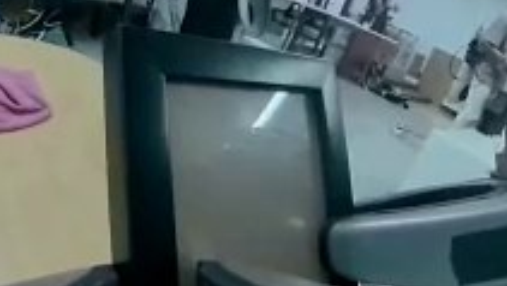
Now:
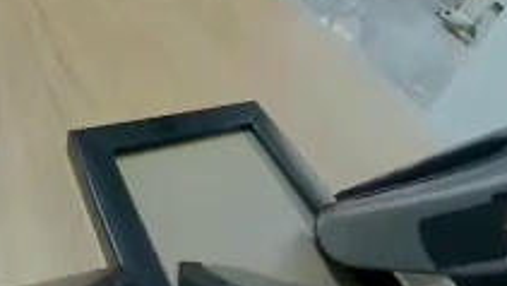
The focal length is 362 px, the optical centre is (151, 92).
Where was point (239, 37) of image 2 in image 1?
hidden
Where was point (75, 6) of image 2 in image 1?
[28, 204]
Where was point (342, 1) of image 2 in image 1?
hidden
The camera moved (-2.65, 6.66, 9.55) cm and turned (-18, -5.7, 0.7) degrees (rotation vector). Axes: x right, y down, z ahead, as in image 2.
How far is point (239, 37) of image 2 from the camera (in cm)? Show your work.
In image 1: hidden, so can't triangulate
Estimated depth ~ 29.3 cm
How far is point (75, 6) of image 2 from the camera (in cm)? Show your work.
In image 1: (28, 204)
Lens distortion: too large to triangulate
Estimated depth ~ 27.0 cm
